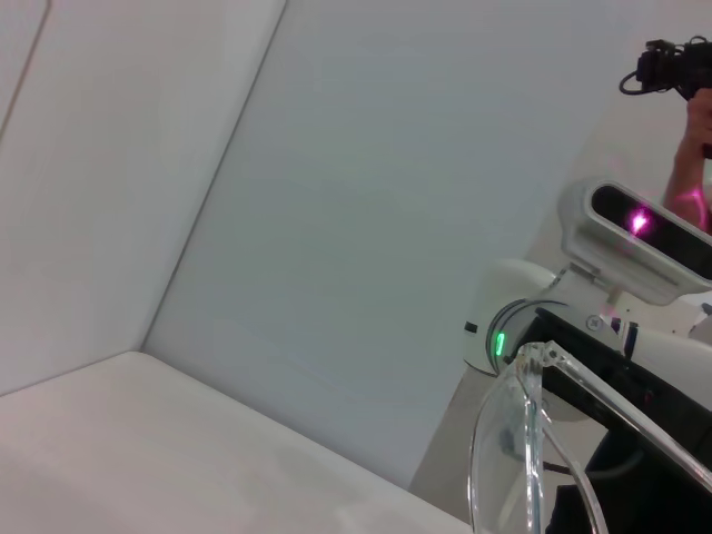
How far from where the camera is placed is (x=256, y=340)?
33.99 inches

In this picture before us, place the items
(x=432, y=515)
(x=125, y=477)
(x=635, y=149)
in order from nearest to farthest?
(x=125, y=477)
(x=432, y=515)
(x=635, y=149)

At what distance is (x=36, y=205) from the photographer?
0.55 m

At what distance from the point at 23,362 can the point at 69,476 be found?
0.448 ft

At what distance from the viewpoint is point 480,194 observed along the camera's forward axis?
0.79 m

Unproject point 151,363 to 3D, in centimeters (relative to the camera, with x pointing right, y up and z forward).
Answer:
(-25.0, -11.8, 86.5)

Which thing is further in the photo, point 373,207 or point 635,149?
point 635,149

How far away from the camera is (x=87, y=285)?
2.251ft

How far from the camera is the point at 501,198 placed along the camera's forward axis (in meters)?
0.79

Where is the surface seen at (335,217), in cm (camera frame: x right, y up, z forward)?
(-1.6, 6.5, 82.3)

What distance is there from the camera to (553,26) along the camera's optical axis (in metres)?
0.76

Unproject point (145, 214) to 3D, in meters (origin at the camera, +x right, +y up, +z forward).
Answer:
(-0.216, 0.060, 0.723)

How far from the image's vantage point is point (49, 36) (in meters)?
0.47

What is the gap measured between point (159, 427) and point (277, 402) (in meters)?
0.18

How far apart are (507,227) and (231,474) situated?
41.2 cm

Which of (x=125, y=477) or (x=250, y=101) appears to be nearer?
(x=125, y=477)

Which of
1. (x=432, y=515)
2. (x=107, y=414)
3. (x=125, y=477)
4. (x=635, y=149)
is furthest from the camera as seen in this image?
(x=635, y=149)

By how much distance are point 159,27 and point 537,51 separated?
16.28 inches

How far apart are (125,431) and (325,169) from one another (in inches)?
14.51

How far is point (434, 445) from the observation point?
0.85 m

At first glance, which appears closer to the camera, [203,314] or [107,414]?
[107,414]

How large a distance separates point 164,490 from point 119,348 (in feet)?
0.88

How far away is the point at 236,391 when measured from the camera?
2.873 ft
